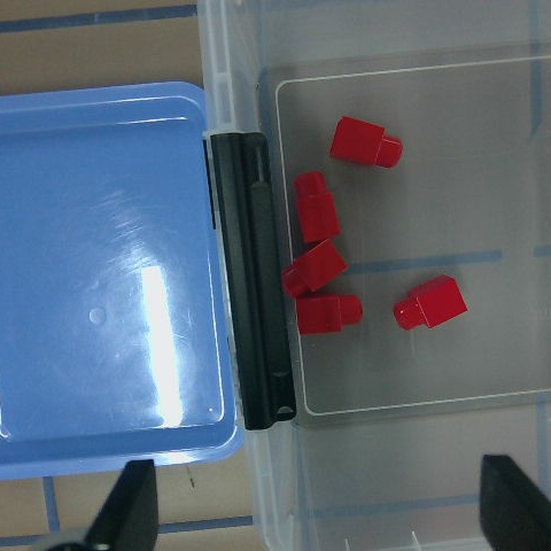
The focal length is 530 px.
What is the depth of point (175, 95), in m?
0.45
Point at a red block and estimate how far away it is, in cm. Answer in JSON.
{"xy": [433, 303], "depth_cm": 46.0}
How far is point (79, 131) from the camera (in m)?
0.47
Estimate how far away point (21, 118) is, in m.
0.46
